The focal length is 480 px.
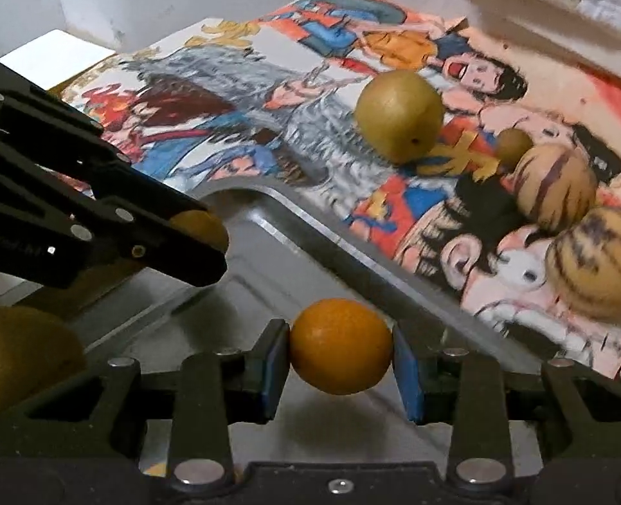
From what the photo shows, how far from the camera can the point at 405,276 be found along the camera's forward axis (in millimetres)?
215

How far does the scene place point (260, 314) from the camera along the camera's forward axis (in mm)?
217

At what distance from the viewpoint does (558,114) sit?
1.141 feet

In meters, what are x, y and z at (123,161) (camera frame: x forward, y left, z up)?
(0.193, 0.080, 0.038)

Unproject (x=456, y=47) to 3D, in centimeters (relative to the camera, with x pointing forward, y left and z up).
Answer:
(41.2, -13.7, 19.3)

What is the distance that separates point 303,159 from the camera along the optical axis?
28.9 centimetres

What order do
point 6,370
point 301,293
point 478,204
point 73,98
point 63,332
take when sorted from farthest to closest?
point 73,98 → point 478,204 → point 301,293 → point 63,332 → point 6,370

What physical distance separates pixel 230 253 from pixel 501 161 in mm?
183

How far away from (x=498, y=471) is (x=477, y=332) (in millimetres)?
146

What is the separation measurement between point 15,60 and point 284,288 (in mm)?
1119

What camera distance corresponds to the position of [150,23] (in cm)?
79.5

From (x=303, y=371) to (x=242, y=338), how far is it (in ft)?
0.23

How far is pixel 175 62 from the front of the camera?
357 millimetres

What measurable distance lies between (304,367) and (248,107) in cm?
23.5

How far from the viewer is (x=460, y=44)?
0.42m

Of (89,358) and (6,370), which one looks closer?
(6,370)

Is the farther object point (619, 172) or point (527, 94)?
point (527, 94)

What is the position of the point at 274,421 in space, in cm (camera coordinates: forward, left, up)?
(18.2, 1.5, -6.7)

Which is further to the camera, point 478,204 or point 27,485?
point 478,204

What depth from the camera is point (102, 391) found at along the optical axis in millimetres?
82

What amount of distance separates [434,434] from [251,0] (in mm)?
612

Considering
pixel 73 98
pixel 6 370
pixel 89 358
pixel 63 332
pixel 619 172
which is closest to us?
pixel 6 370

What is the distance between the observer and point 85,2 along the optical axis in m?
0.92
